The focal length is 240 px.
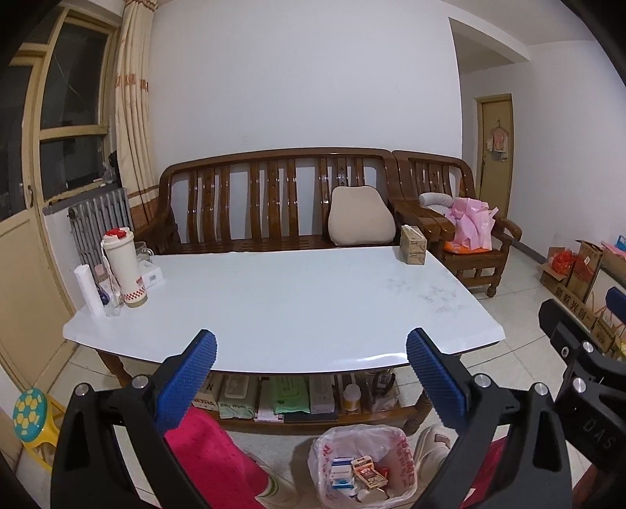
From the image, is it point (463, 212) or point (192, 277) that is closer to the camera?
point (192, 277)

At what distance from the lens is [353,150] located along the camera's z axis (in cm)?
146.4

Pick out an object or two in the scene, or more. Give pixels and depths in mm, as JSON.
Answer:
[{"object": "plastic-lined trash bin", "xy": [321, 458], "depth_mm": 423}]

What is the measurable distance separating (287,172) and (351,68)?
2.947ft

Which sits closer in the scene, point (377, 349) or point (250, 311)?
point (377, 349)

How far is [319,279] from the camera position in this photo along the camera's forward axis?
0.597m

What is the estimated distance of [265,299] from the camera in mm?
525

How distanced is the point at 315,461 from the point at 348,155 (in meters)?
1.586

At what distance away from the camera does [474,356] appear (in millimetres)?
885

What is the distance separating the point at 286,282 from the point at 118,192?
127.8 cm

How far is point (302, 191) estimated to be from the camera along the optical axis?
156.3 centimetres

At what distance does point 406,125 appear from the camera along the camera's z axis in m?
1.420

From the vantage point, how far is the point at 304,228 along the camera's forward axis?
1.640 meters

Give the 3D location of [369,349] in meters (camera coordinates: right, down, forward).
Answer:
(0.098, 0.145, 0.378)

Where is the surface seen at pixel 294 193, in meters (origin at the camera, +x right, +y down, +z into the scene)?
(-0.109, -0.450, 1.507)

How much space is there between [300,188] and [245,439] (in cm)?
144.5

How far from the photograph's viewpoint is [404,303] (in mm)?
485

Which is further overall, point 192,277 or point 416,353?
point 192,277
